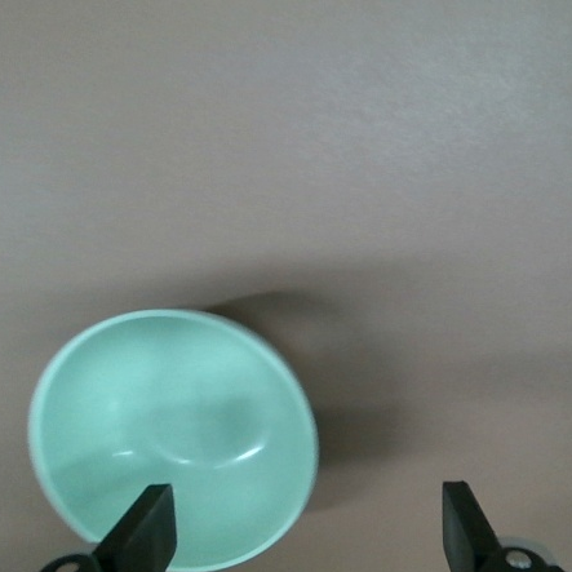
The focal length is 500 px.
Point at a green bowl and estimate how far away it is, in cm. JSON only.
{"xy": [177, 397], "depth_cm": 27.6}
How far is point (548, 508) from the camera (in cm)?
29.2
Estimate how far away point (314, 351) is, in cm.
27.3
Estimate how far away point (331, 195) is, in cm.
25.2
